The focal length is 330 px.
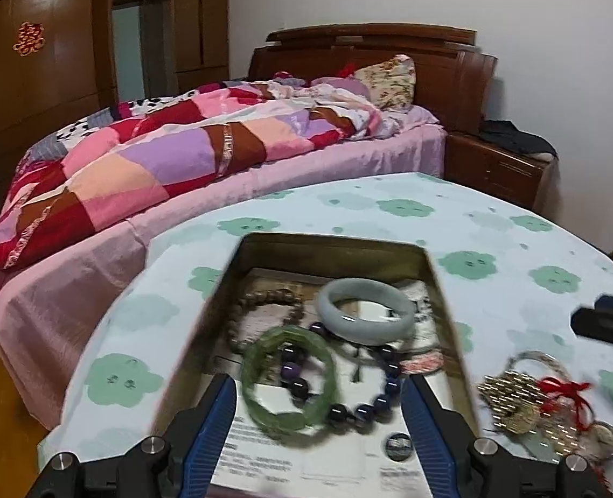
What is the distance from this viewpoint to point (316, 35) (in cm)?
211.7

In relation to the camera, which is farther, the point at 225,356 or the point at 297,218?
the point at 297,218

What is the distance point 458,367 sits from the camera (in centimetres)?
15.9

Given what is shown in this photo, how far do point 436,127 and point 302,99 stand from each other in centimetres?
68.2

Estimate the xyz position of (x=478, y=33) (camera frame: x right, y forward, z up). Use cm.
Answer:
(94.5, 141.6, 127.9)

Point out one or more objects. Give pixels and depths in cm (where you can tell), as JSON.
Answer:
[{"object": "pale jade bangle", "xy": [368, 310]}, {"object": "brown bead bracelet", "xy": [265, 316]}, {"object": "dark bead bracelet", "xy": [368, 408]}, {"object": "patchwork quilt", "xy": [185, 160], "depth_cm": 82.3}, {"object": "open metal tin", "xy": [341, 243], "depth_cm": 26.0}, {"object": "green bangle", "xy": [290, 381]}]

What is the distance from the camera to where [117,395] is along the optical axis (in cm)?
17.1

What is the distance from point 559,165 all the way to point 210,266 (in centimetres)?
189.5

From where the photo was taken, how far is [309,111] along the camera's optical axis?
125.0cm

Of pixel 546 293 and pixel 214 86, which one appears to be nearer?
pixel 546 293

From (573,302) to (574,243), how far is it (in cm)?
14.0

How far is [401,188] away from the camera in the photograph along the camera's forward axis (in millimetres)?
439

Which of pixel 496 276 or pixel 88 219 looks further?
pixel 88 219

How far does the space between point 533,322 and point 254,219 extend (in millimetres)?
301

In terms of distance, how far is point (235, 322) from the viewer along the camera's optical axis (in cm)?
22.9

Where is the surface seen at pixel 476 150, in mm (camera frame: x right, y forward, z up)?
(816, 1417, 505)

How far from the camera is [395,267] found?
265 mm

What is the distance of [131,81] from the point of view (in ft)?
10.116
